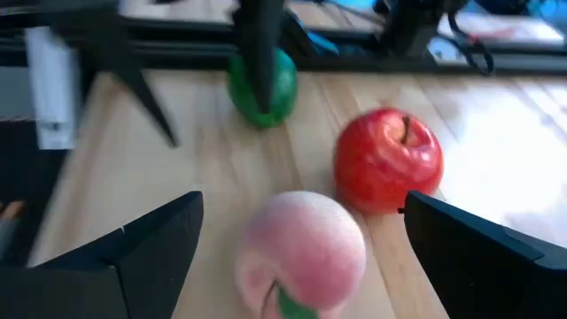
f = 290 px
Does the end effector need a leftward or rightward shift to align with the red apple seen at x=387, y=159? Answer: Right
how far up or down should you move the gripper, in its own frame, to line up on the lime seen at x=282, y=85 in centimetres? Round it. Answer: Up by 3 centimeters
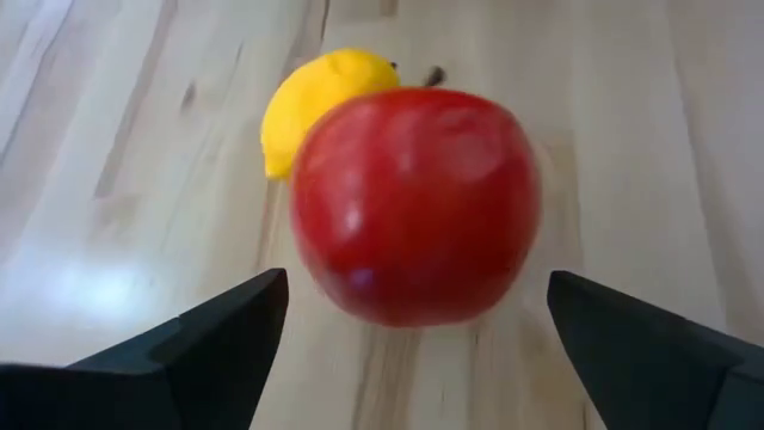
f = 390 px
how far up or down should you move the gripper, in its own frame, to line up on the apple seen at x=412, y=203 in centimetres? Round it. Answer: Up by 3 centimeters
